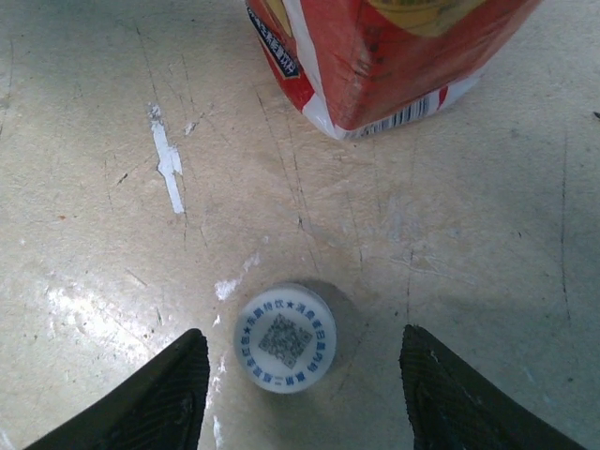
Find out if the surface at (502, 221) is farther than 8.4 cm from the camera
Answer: yes
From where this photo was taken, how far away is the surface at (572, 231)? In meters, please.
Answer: Depth: 0.116 m.
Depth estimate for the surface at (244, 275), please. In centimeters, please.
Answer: Estimated at 11.7 cm.
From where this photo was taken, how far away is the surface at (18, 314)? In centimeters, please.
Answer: Maybe 11.7 cm.
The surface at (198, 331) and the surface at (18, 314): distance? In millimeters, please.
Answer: My estimate is 71 mm.
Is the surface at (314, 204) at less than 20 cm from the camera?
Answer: yes
